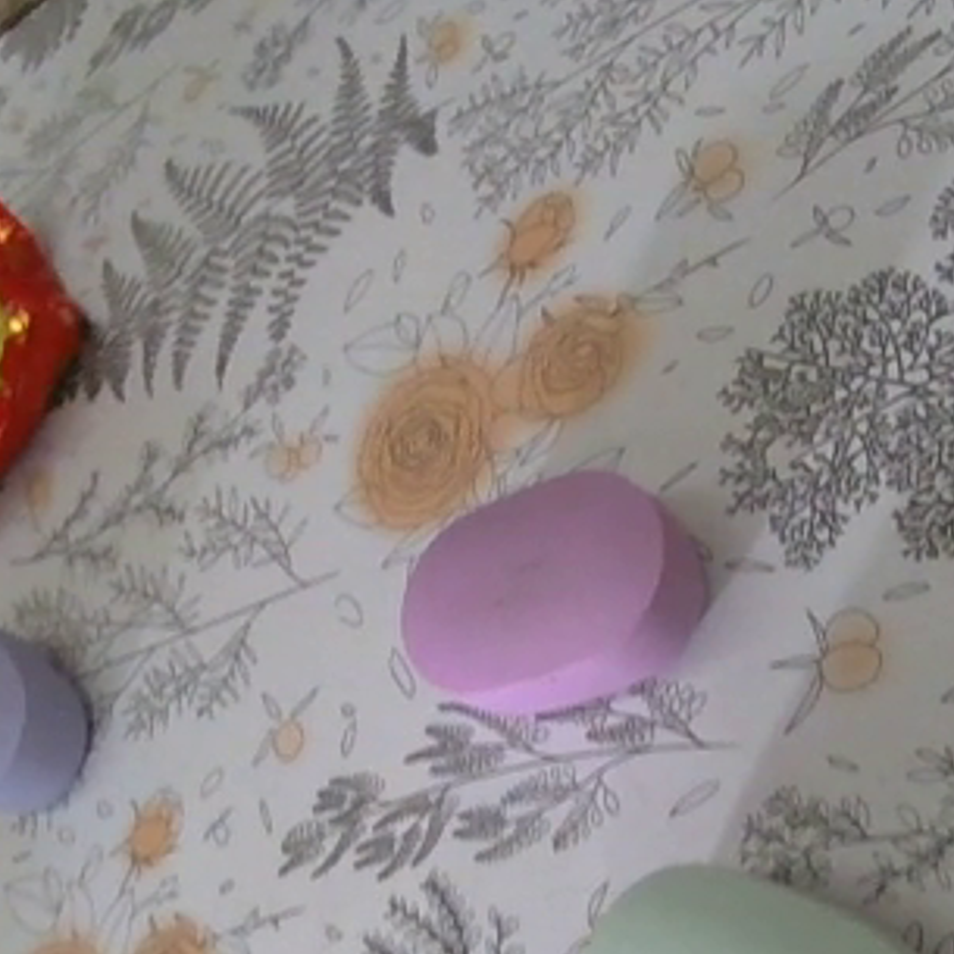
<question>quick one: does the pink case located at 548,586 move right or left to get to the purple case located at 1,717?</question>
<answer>Left.</answer>
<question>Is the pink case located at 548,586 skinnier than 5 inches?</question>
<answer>Yes.</answer>
